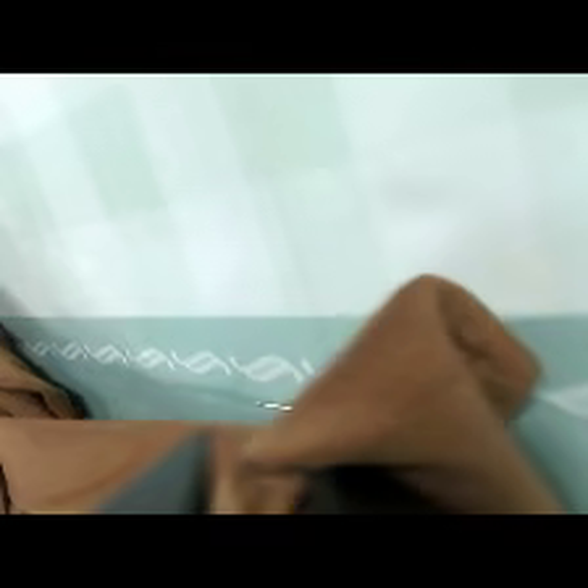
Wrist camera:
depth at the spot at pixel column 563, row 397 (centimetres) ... 16
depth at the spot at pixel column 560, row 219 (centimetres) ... 13
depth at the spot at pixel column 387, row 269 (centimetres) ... 17
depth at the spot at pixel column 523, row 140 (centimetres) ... 13
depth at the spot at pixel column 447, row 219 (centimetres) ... 15
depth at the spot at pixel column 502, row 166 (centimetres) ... 14
